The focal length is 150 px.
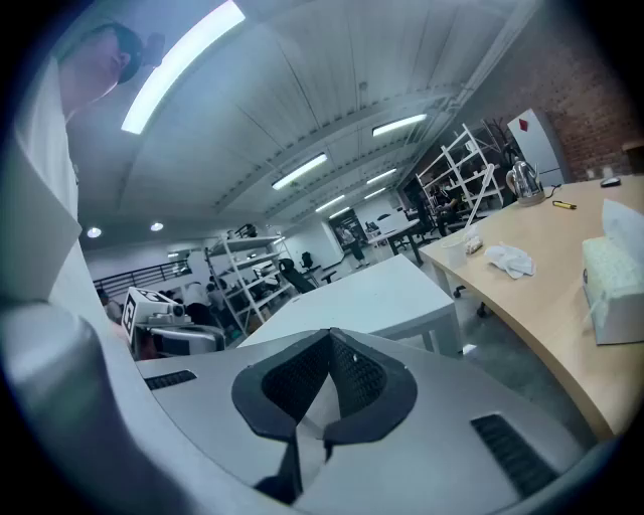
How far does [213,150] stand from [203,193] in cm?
105.9

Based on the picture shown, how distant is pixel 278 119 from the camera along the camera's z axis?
1.726 meters

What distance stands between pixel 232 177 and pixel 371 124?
2990 millimetres

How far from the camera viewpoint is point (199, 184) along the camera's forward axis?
6.769 ft

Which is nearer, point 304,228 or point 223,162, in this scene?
point 223,162

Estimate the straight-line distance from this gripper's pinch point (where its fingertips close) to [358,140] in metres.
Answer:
3.974

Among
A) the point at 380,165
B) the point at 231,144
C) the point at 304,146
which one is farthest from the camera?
the point at 380,165

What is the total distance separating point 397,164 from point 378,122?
7.087ft

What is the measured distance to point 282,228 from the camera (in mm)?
4731

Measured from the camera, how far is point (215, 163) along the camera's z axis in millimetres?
1888

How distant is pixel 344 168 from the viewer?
3840 mm

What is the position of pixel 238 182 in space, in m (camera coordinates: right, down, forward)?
(-1.868, -1.537, 2.679)

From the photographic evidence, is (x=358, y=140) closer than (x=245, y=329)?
No

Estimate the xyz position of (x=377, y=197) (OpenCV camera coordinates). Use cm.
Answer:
(150.4, -185.5, 445.3)

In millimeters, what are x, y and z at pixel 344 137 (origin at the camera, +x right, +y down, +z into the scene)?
(314, -2514, 2697)

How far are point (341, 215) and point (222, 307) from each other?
13.194 feet

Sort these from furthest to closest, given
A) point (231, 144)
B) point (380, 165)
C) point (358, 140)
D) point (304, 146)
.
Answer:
point (380, 165) → point (358, 140) → point (304, 146) → point (231, 144)

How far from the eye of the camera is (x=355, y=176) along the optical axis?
14.262 ft

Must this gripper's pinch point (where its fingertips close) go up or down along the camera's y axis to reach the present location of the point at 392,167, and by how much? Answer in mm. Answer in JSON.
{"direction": "up", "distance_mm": 2951}

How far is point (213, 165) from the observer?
1901 mm

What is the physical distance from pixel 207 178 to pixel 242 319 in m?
2.685

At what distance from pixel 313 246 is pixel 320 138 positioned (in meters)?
2.967

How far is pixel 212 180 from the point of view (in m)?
2.183

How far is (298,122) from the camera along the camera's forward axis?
193.7 cm

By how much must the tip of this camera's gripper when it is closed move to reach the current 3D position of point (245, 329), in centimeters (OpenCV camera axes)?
(-157.4, 130.3, 236.4)

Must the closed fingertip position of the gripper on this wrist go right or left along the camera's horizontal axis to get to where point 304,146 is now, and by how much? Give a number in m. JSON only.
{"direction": "left", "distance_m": 0.441}

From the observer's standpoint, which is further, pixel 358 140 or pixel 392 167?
pixel 392 167
